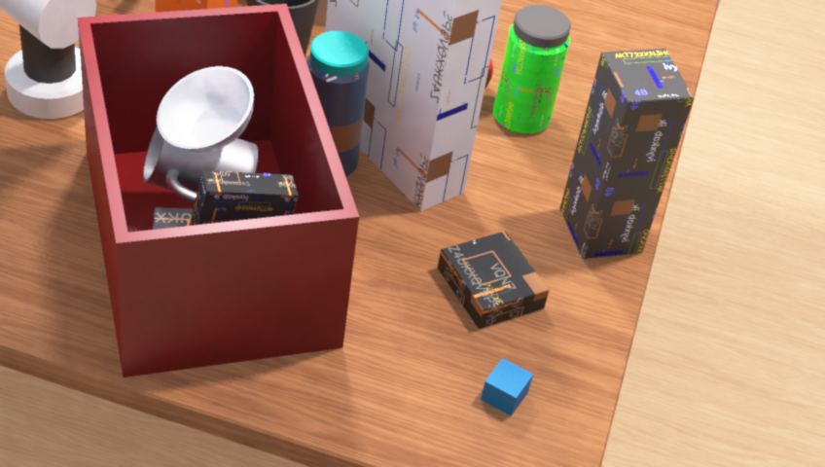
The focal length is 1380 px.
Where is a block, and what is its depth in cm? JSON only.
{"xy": [506, 386], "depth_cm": 122.4}
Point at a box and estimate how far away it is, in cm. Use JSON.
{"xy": [625, 151], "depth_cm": 128.8}
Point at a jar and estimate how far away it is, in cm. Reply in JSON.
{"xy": [532, 69], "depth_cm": 144.5}
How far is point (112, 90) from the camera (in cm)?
135.4
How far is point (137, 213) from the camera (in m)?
1.356
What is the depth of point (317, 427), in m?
1.202
